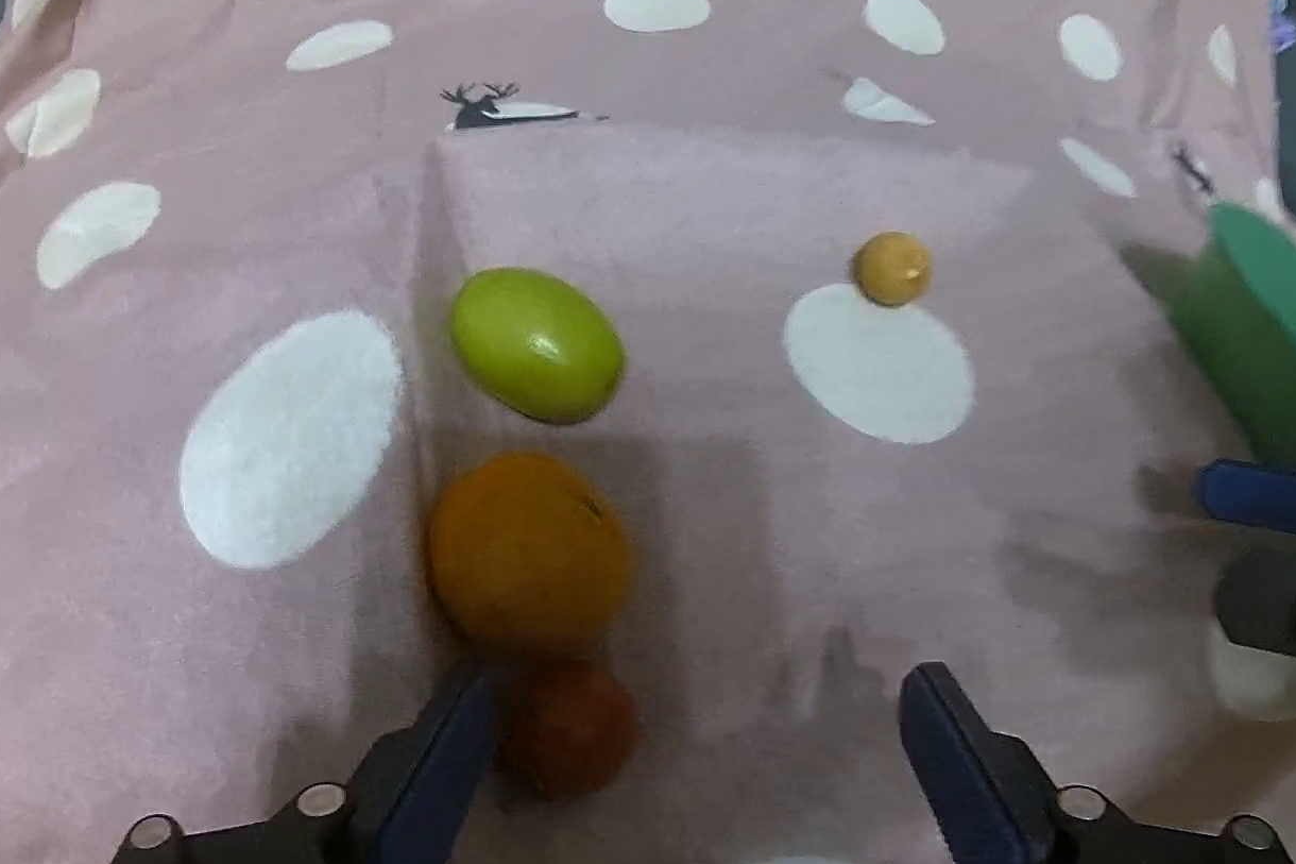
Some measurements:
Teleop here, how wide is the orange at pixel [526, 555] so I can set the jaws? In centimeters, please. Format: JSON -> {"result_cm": 4.1}
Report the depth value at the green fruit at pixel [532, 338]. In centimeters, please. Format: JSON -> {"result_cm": 15.5}
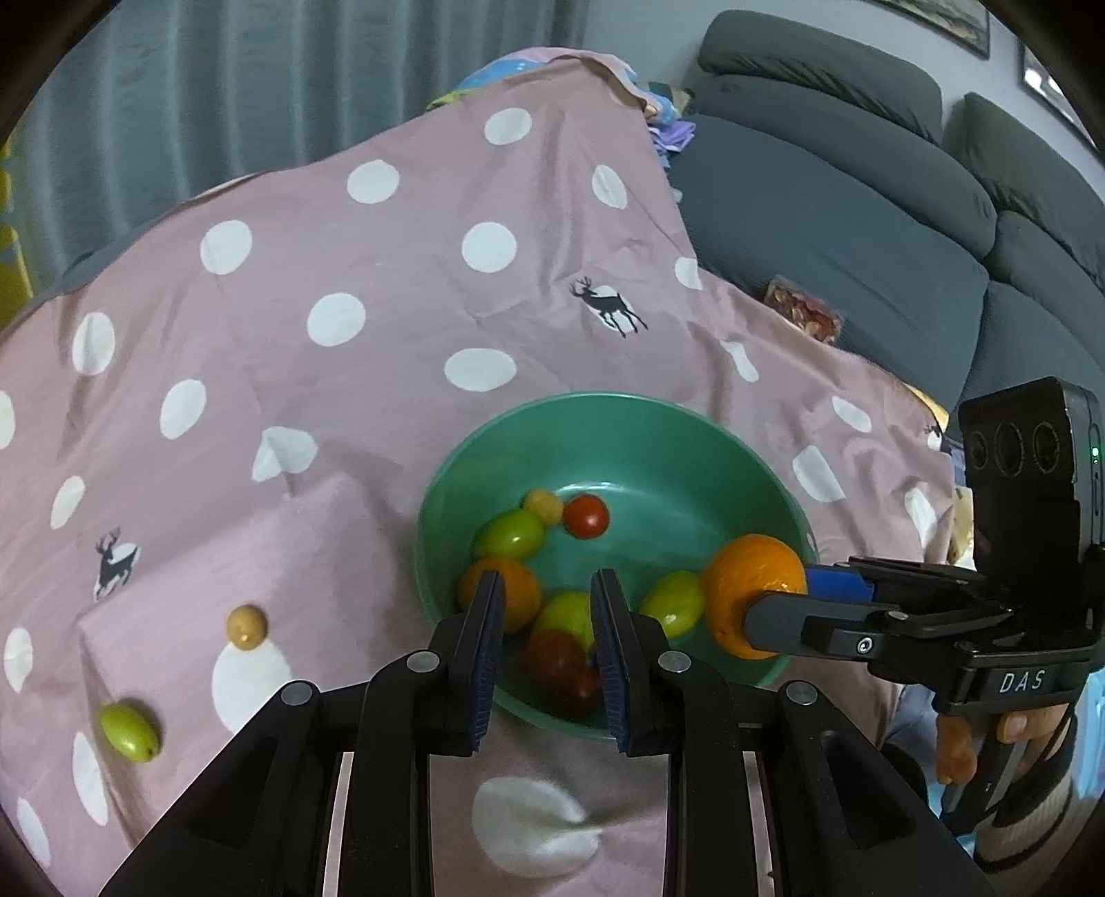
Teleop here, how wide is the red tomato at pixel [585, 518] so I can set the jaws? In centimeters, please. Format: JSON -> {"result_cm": 3.0}
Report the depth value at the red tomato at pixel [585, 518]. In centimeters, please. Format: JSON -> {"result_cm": 27.4}
